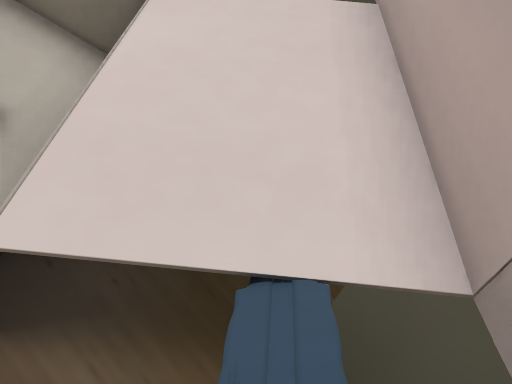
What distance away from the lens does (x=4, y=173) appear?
225 mm

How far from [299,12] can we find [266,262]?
195mm

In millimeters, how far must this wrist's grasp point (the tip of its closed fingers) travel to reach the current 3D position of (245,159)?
40

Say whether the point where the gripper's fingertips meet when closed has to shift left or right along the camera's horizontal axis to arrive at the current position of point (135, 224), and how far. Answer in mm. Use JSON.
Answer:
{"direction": "left", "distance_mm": 50}

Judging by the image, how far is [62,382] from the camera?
0.186 m

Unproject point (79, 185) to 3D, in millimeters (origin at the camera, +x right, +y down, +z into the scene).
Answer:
(-61, -2, 151)

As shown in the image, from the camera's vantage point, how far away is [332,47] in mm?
240

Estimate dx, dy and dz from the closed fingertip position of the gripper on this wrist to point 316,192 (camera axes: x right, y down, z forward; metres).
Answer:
(0.010, -0.025, -0.011)

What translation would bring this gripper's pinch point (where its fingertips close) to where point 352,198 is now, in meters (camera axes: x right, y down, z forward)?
(0.023, -0.023, -0.012)

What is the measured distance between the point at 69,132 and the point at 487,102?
0.151m

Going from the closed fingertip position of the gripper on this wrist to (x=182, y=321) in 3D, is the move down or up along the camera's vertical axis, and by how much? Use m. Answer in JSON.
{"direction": "down", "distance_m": 0.045}

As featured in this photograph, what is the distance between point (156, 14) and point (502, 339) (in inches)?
9.35

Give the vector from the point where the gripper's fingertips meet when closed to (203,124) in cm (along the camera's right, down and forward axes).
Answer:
(-3.3, -5.3, 1.5)

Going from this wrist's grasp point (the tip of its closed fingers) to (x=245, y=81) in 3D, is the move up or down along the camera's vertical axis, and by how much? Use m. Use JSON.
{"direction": "up", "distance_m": 0.078}

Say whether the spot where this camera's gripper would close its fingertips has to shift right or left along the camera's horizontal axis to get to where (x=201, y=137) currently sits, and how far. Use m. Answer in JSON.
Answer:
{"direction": "left", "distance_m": 0.033}

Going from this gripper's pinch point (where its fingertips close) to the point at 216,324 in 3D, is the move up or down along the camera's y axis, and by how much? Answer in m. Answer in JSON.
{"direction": "down", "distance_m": 0.050}

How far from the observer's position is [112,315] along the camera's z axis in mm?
216

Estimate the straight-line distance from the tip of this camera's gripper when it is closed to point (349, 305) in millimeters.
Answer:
753

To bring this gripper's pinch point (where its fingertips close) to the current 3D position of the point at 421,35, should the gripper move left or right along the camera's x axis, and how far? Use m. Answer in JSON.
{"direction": "right", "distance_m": 0.067}

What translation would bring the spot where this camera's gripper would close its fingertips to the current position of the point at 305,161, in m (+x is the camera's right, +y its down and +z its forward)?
(0.008, -0.037, 0.001)
